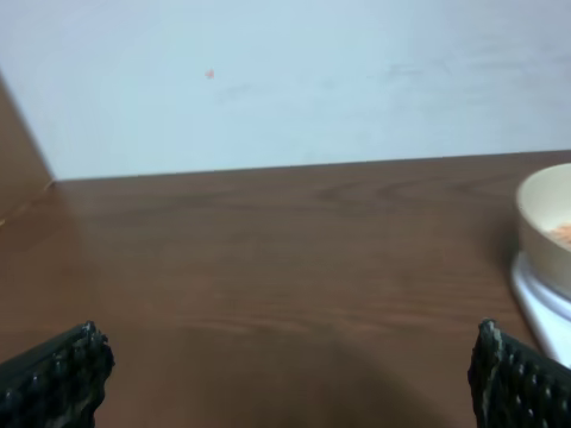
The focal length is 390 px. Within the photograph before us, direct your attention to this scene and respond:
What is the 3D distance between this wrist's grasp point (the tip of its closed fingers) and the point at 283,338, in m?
0.285

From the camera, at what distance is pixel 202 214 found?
1.866ft

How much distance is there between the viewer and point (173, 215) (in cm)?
57.6

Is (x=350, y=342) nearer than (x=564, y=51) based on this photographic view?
Yes

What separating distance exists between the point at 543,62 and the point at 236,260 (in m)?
0.506

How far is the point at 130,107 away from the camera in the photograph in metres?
0.638

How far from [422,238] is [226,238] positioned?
248 mm

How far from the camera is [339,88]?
583 millimetres

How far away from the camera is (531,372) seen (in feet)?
0.246

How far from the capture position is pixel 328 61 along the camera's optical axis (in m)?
0.563

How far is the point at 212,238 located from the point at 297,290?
0.156 metres

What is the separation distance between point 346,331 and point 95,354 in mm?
298

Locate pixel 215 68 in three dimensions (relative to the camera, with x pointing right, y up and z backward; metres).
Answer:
(-0.106, 0.221, -0.587)

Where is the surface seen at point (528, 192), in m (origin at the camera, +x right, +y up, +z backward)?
(0.229, 0.021, -0.357)

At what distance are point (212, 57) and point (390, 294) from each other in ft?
1.397

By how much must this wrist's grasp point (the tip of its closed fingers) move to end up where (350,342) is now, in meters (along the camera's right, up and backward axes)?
(0.058, -0.084, -0.257)

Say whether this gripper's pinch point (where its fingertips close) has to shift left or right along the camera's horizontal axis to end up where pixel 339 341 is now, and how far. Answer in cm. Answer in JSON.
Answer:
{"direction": "right", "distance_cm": 4.9}

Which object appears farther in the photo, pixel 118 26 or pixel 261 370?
pixel 118 26

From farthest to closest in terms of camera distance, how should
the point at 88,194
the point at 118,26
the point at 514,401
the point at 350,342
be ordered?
the point at 88,194 > the point at 118,26 > the point at 350,342 > the point at 514,401

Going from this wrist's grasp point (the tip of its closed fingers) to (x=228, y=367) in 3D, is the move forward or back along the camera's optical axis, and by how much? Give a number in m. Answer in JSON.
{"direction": "forward", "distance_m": 0.252}

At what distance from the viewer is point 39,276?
1.608 ft

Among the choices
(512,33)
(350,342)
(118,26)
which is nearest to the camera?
(350,342)

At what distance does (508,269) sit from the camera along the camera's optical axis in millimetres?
404

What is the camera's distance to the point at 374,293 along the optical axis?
401 millimetres

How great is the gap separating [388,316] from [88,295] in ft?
1.109

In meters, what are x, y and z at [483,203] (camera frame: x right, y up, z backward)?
(0.262, 0.013, -0.505)
